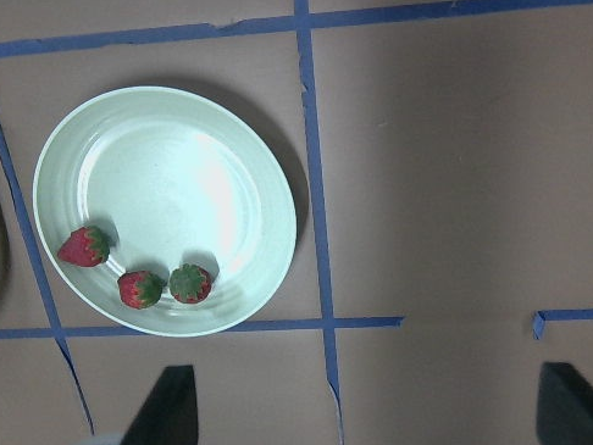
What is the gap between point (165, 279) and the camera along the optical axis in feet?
1.52

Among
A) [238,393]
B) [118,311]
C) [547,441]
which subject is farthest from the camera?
[238,393]

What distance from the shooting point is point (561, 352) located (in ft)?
1.49

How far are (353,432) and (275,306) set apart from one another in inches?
5.64

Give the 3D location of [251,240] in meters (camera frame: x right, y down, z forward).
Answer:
(-0.034, 0.014, 0.438)

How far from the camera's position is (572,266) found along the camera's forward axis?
16.78 inches

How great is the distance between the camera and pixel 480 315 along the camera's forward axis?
45.0 centimetres

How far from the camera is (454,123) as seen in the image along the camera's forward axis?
399mm

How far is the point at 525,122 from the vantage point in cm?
39.2

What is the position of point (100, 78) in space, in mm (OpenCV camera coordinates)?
(-140, -103, 418)

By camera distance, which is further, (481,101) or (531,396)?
(531,396)

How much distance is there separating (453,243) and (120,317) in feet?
0.88

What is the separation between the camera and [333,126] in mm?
409

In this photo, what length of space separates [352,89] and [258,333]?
0.707 feet

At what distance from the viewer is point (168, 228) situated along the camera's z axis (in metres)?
0.45

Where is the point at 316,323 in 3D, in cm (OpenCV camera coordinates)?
(1.7, 8.4, 47.1)

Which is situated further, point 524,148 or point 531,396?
point 531,396

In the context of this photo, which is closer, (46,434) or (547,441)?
(547,441)

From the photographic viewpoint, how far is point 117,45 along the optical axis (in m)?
0.41

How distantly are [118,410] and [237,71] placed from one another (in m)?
0.33

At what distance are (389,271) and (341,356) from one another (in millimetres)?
90

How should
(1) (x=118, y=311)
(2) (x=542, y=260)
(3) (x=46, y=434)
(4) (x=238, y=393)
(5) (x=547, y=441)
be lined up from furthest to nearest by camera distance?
(3) (x=46, y=434) → (4) (x=238, y=393) → (1) (x=118, y=311) → (2) (x=542, y=260) → (5) (x=547, y=441)
